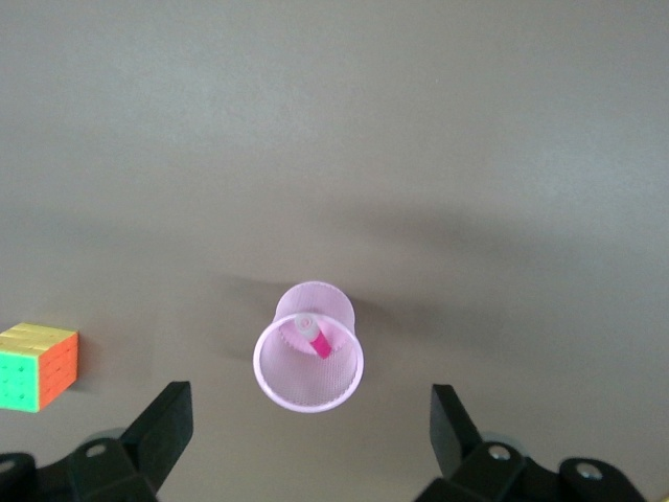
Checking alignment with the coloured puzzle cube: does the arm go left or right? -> left
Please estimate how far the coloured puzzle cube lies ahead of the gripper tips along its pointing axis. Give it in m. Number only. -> 0.210
